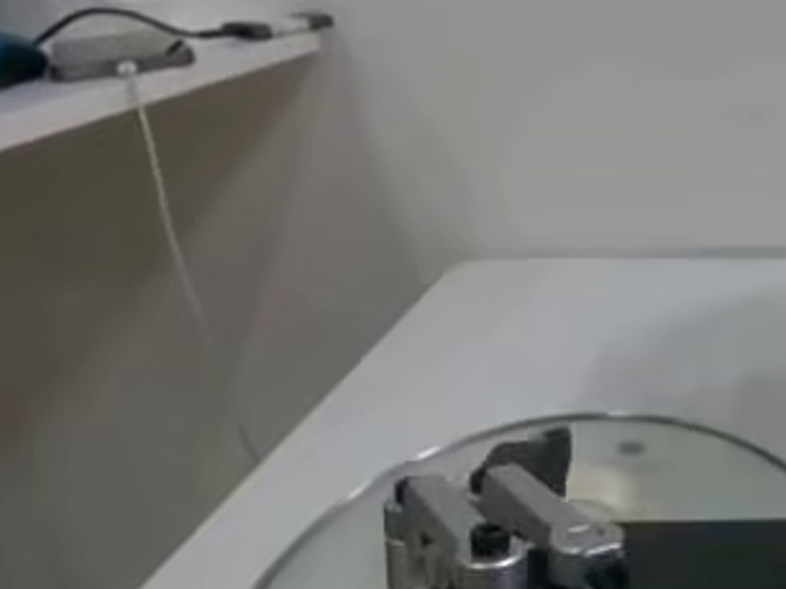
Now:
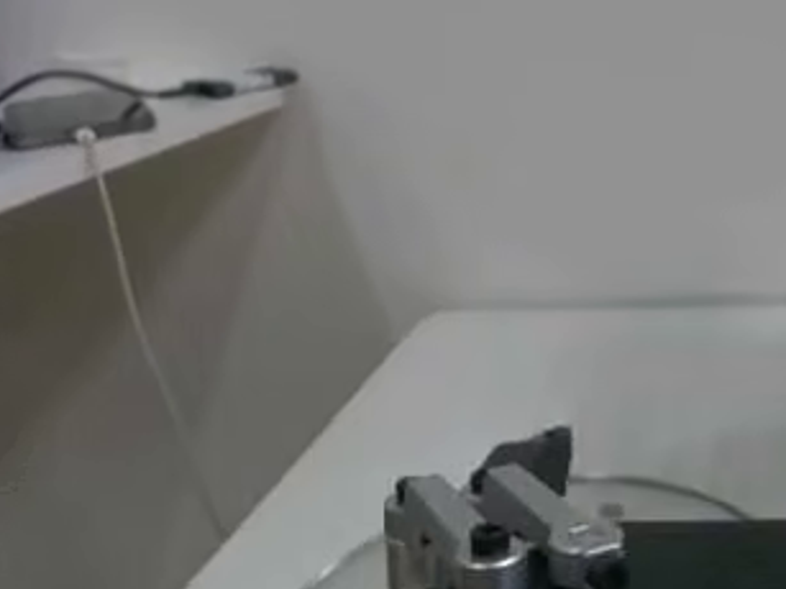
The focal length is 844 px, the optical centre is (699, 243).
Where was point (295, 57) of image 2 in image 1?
[329, 2]
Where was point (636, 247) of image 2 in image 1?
[665, 196]
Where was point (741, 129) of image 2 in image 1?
[773, 77]
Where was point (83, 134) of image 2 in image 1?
[125, 67]
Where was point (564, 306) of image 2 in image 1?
[593, 254]
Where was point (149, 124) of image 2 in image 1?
[189, 60]
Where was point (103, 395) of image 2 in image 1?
[146, 334]
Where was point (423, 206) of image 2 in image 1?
[455, 151]
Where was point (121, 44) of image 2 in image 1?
out of view
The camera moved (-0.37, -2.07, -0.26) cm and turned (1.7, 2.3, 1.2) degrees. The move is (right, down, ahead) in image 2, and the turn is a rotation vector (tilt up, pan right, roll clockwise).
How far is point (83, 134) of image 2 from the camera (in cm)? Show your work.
In image 1: (125, 67)
Lens distortion: too large to triangulate
Depth ≈ 51.3 cm
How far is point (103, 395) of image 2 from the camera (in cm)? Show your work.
In image 1: (146, 334)
Lens distortion: too large to triangulate
Depth ≈ 82.5 cm
